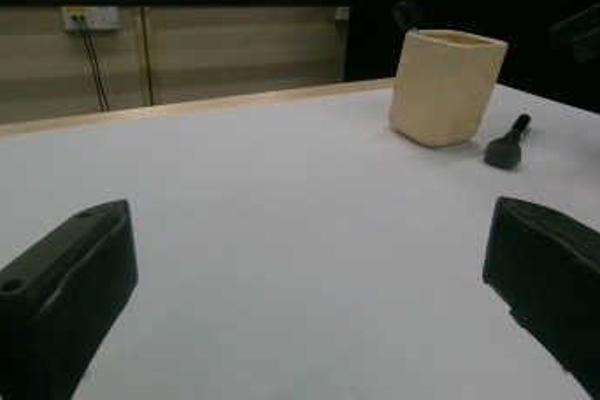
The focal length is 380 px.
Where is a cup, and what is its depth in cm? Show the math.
Location: (451, 60)
Opposite edges: (397, 76), (489, 99)
Apparent span = √((489 - 397)² + (99 - 76)²) = 95 px
True span ≈ 9.7 cm
Depth = focal length × true span / apparent span = 380 × 9.7 / 95 = 38.8 cm
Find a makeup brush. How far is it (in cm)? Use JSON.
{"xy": [502, 153], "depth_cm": 37.8}
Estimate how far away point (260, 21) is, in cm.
156.4
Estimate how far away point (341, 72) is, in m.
1.900
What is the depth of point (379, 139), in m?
0.425
